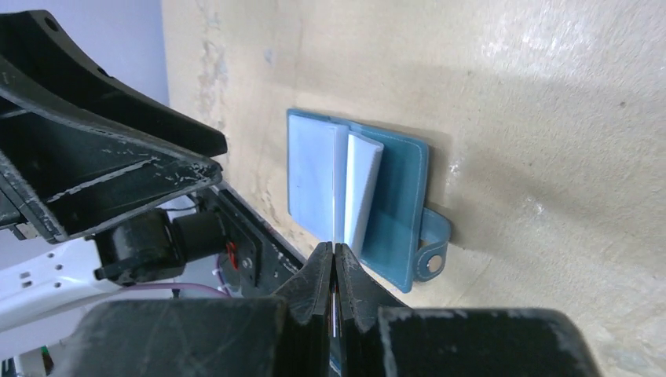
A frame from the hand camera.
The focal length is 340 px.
- Estimate the camera's range to the surface at (514, 191).
- 6.8 inches
- What's the depth to the surface at (87, 161)?
- 6.4 inches
- Distance of the surface at (550, 290) from the lens?
- 6.6 inches
